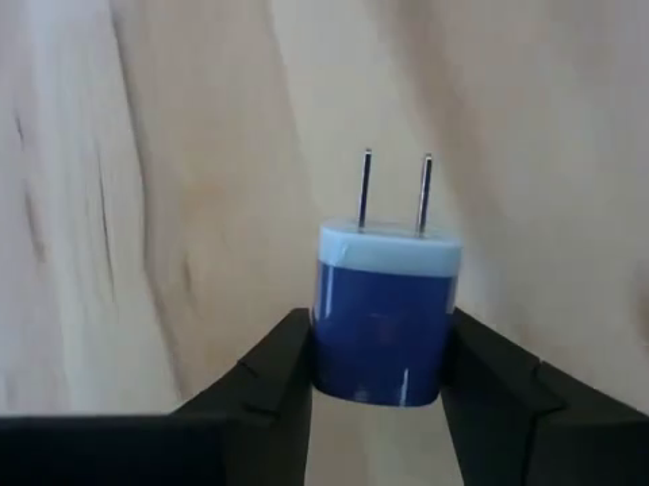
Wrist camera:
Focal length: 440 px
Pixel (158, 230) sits 5.5 inches from the camera.
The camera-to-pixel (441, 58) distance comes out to 5.6 inches.
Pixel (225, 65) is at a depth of 5.9 inches.
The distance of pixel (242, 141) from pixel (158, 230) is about 1.5 inches.
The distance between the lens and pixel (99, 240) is 5.6 inches.
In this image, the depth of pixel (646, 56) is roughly 5.4 inches.
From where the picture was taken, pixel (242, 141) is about 5.7 inches away.
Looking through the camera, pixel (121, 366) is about 5.3 inches away.
